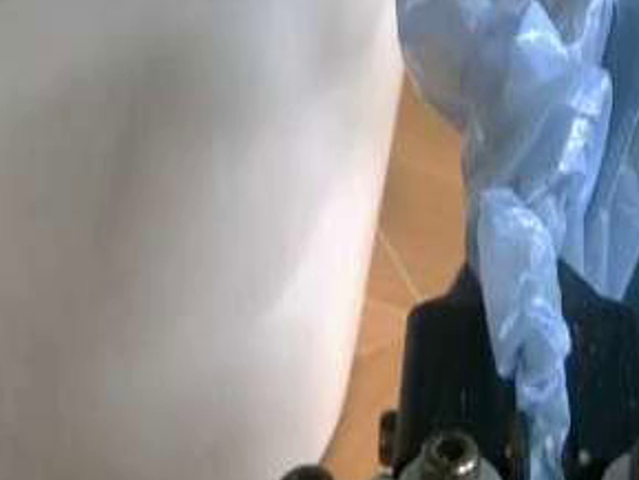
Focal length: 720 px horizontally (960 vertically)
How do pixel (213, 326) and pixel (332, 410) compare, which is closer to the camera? It looks like pixel (213, 326) is nearer.
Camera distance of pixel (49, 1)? It's 22.5 cm away.
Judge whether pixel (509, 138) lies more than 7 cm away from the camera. yes
